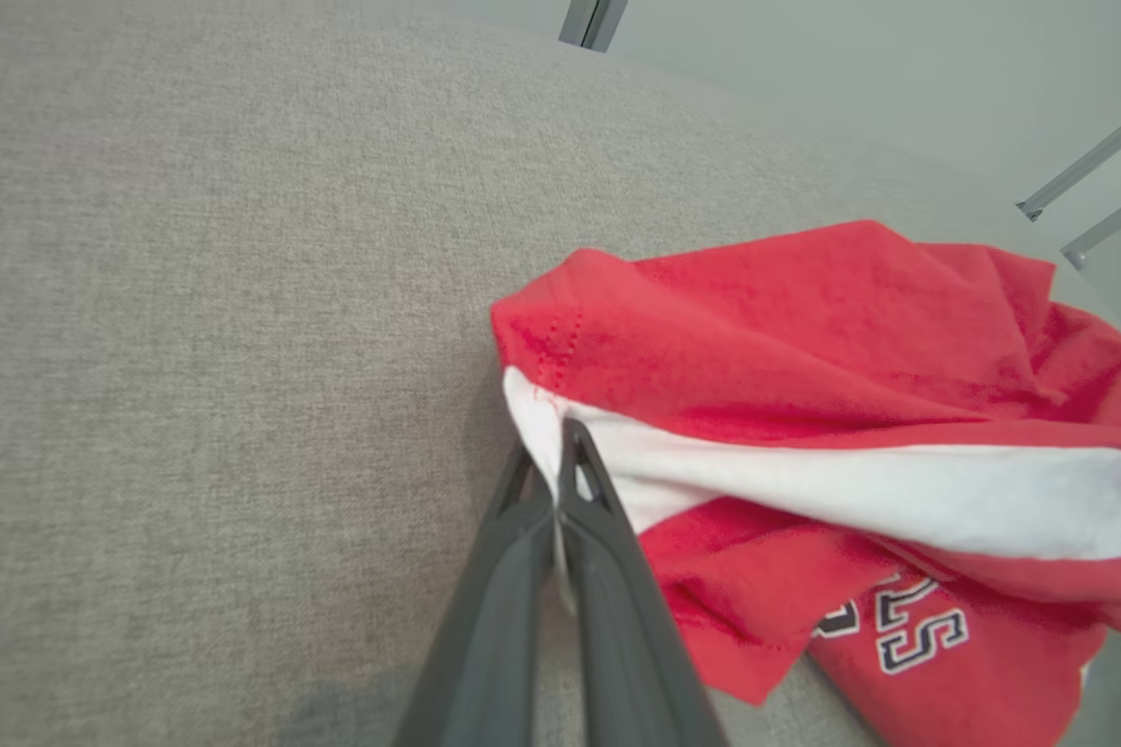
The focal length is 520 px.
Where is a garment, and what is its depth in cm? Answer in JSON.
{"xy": [893, 465], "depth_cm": 13.4}
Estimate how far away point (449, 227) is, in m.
0.18
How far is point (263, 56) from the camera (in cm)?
19.8
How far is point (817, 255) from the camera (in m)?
0.17
